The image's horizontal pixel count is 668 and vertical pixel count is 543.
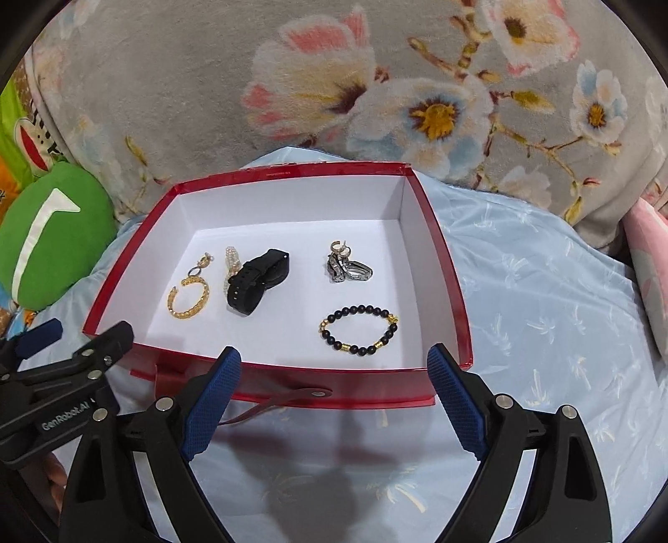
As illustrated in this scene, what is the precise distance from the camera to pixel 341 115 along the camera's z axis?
29.5cm

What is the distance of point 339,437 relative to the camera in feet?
0.607

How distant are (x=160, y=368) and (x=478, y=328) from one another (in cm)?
30.9

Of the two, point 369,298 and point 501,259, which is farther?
point 501,259

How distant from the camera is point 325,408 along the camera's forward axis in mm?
204

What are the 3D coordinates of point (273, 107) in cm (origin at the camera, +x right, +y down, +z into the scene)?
(-8.3, -23.1, 28.1)

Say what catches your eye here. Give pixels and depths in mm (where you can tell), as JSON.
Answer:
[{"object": "pink pillow", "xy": [651, 267]}, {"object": "black watch", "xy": [259, 286], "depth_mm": 266}, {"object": "open red box", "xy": [453, 276], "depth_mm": 173}, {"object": "gold bangle", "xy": [188, 299]}, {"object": "black bead bracelet", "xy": [359, 330]}, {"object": "green round cushion", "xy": [50, 234]}]

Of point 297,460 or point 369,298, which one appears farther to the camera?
point 369,298

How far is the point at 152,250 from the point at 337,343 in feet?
0.838

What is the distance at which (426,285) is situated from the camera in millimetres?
237

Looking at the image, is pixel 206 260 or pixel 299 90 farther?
pixel 206 260

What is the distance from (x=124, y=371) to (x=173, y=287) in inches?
5.12

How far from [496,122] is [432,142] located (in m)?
0.109

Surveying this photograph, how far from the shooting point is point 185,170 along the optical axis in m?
0.355

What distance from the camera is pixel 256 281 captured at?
259 mm

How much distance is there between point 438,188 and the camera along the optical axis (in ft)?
1.090

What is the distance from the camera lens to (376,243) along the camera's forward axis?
32.3cm

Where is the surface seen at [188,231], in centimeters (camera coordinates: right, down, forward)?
(-22.6, -7.6, 34.6)
